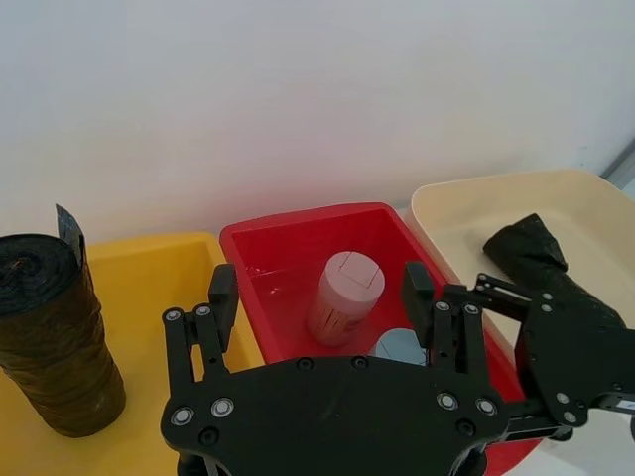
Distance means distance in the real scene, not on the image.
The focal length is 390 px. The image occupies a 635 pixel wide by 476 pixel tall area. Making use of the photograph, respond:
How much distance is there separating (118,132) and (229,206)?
130mm

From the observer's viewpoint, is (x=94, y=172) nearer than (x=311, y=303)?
Yes

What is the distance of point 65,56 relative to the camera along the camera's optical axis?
24.3cm

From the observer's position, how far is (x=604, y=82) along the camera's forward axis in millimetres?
572

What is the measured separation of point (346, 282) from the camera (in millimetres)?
328

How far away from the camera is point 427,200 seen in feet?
1.562

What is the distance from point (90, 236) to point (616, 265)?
0.687 m

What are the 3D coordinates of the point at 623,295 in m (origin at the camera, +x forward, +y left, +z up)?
(0.539, -0.428, -0.077)

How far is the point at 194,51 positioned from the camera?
0.280 m

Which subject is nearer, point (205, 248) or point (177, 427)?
point (177, 427)

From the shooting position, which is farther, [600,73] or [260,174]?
[600,73]

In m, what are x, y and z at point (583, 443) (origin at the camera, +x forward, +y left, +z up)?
(0.385, -0.266, -0.203)

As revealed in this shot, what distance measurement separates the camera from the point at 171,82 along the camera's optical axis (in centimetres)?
28.6

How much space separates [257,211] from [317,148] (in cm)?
9.2

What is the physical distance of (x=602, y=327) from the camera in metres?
0.229

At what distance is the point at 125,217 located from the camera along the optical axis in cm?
34.1

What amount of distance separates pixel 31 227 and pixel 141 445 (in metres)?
0.187

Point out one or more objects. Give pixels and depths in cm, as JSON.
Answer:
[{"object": "thinner black kinked roll", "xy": [542, 268], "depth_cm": 48.0}]
